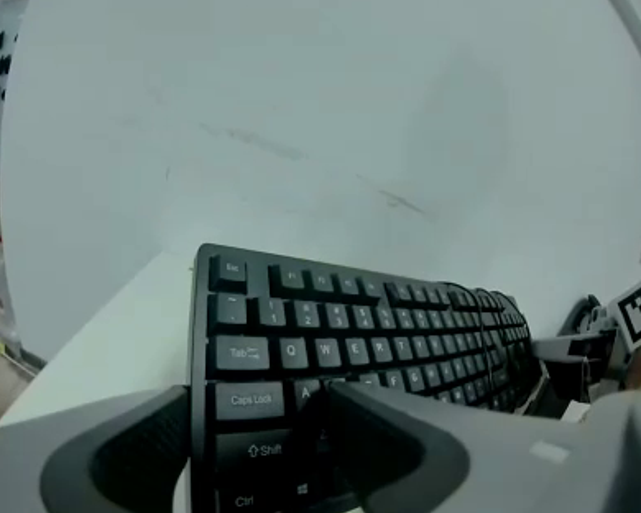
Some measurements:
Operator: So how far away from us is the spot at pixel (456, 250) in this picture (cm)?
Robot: 58.1 cm
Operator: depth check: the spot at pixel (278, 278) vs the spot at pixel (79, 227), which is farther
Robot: the spot at pixel (79, 227)
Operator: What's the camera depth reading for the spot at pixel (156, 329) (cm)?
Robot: 30.1 cm
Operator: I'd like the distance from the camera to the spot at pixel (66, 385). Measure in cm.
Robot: 16.2 cm
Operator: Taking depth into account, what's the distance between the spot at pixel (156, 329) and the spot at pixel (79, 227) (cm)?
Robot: 39.5 cm
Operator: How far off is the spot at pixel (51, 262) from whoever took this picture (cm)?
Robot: 42.7 cm
